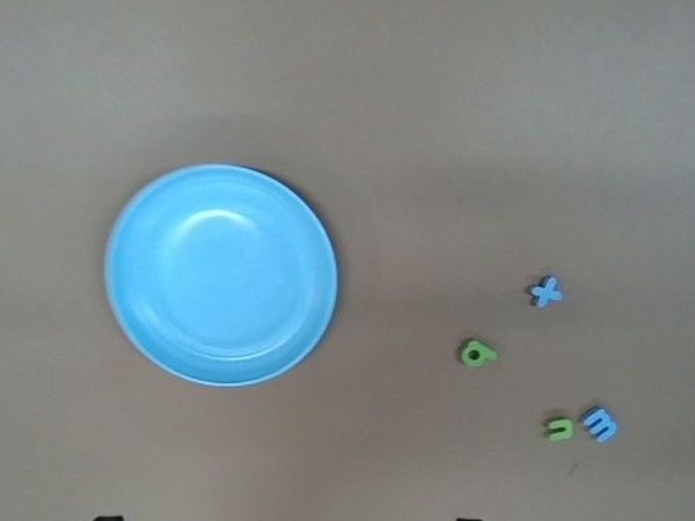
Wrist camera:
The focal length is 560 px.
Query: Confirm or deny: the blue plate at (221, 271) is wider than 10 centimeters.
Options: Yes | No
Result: Yes
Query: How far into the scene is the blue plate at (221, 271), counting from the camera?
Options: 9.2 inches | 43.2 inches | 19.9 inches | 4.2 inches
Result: 19.9 inches
